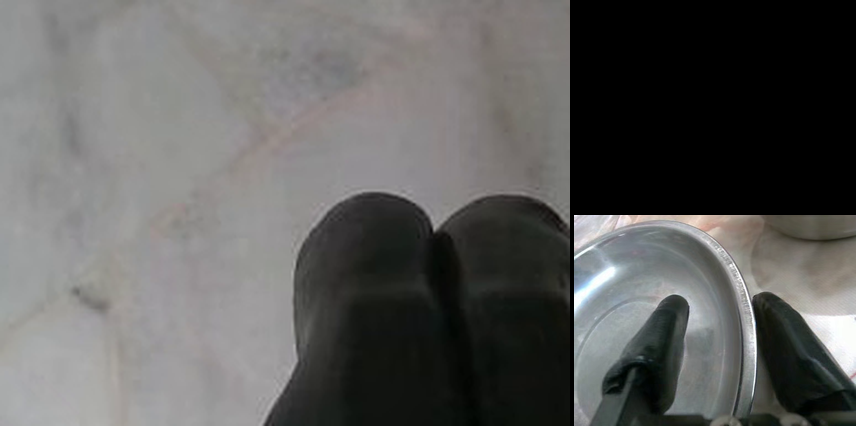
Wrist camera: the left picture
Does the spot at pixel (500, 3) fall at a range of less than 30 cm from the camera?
nope

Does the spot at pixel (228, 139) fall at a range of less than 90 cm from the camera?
yep

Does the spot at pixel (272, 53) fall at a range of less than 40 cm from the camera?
nope

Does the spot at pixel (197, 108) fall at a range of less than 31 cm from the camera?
nope

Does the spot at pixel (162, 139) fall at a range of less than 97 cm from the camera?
yep

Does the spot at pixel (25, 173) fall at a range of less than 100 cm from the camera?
yep

